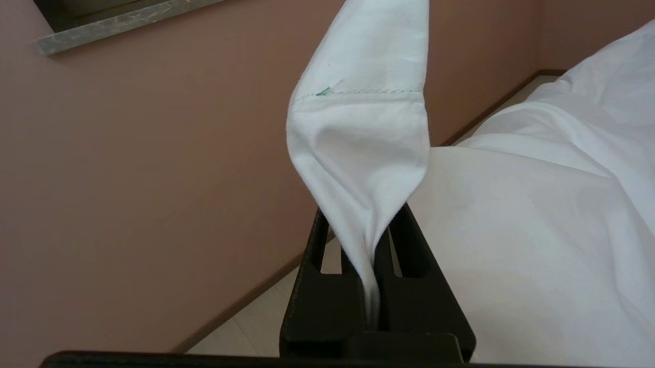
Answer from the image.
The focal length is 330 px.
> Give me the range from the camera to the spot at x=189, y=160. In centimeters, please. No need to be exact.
Roughly 103 cm
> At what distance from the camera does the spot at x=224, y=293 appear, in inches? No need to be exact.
Roughly 49 in
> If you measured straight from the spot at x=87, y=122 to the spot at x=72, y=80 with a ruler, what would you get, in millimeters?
Roughly 104 mm
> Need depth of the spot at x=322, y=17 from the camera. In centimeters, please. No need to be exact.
Roughly 114 cm
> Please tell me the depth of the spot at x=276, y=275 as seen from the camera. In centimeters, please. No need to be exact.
Roughly 133 cm
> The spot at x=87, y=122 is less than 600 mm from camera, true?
No
